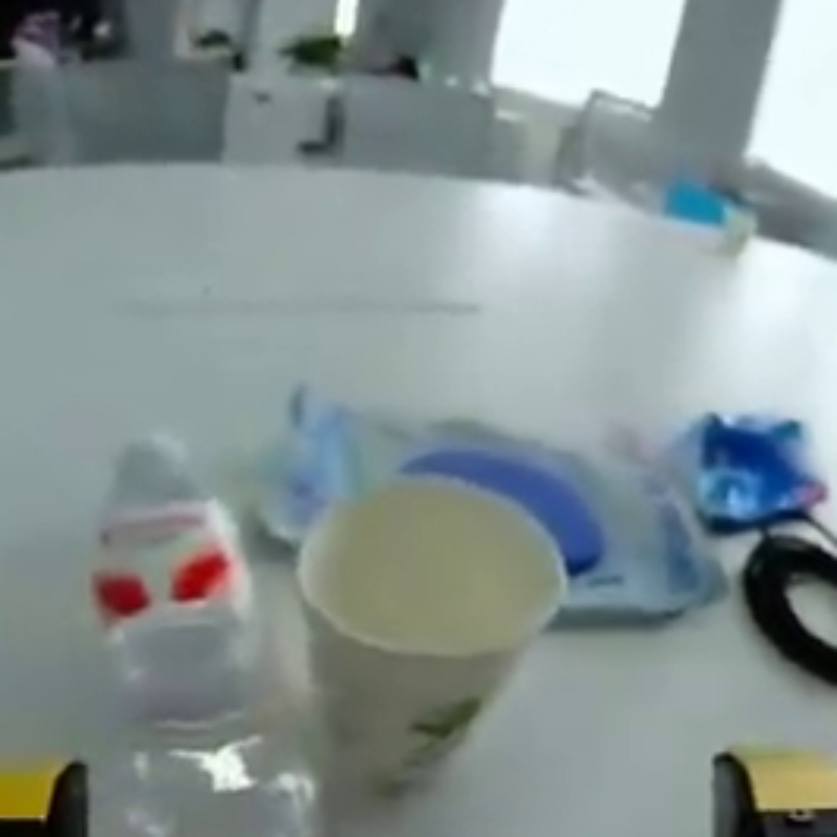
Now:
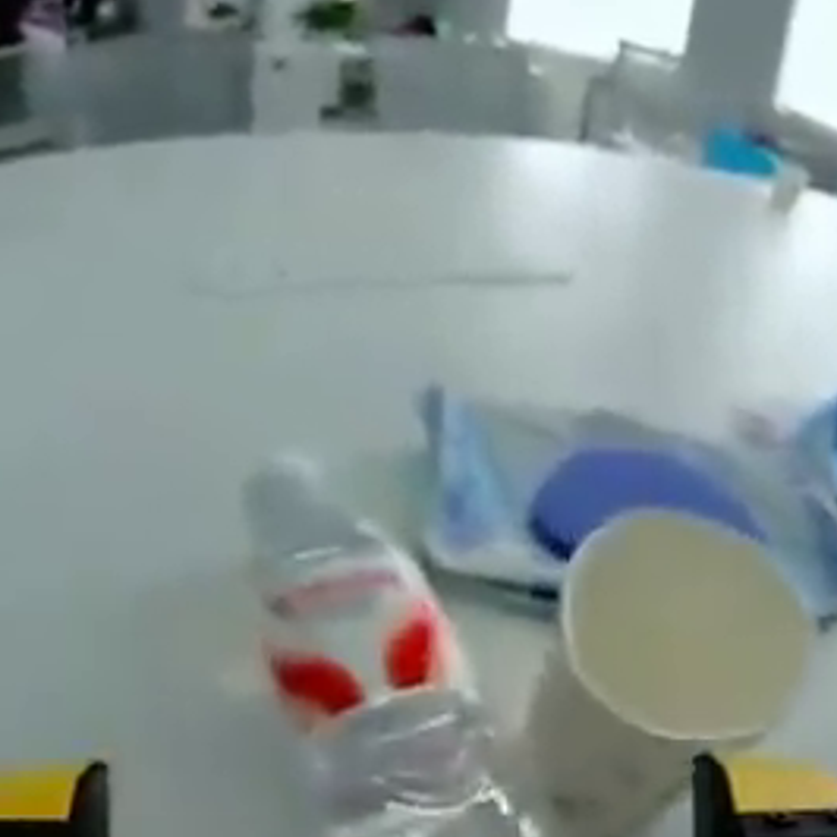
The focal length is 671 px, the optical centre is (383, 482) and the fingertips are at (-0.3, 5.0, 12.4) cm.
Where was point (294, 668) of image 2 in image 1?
[112, 595]
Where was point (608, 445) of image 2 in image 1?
[464, 448]
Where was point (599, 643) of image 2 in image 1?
[344, 585]
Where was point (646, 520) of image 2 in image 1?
[417, 483]
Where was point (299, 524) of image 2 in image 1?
[153, 488]
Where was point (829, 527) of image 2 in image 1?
[678, 532]
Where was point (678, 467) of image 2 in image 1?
[529, 470]
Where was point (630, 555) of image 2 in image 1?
[388, 512]
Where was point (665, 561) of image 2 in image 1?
[425, 520]
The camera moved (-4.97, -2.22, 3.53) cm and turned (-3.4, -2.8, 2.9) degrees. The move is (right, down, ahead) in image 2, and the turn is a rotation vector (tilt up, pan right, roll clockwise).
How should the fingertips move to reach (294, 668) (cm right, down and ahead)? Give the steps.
Same point in image 1: (112, 595)
Lens distortion: too large to triangulate
Depth ≈ 16.2 cm
Right of the camera ≈ -2.2 cm
Down from the camera ≈ 4.7 cm
From the fingertips = (right, down, depth) - fingertips = (-2.2, 4.7, 16.2) - (-0.3, 5.0, 12.4) = (-1.9, -0.3, 3.8) cm
If I closed now, would that point be between the fingertips? no
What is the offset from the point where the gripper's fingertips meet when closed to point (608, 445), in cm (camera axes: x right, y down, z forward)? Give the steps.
Same point in image 1: (464, 448)
Lens distortion: too large to triangulate
Depth ≈ 31.1 cm
Right of the camera ≈ 10.9 cm
Down from the camera ≈ -1.8 cm
From the fingertips = (right, down, depth) - fingertips = (10.9, -1.8, 31.1) - (-0.3, 5.0, 12.4) = (11.2, -6.8, 18.7) cm
If I closed now, would that point be between the fingertips? no
